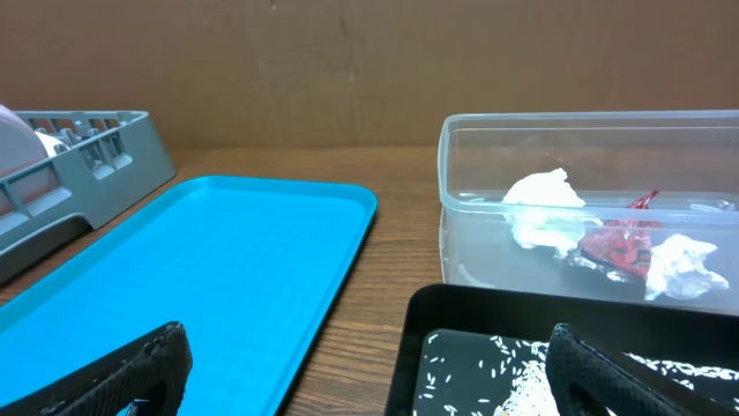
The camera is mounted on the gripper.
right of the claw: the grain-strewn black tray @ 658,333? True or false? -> True
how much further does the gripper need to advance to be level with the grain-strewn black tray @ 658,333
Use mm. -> To be level with the grain-strewn black tray @ 658,333, the gripper must still advance 128 millimeters.
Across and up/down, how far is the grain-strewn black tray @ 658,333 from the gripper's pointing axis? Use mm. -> In the end effector's frame, pointing the fingers straight at the grain-strewn black tray @ 658,333 calls for a shift of 203 millimeters right and 116 millimeters down.
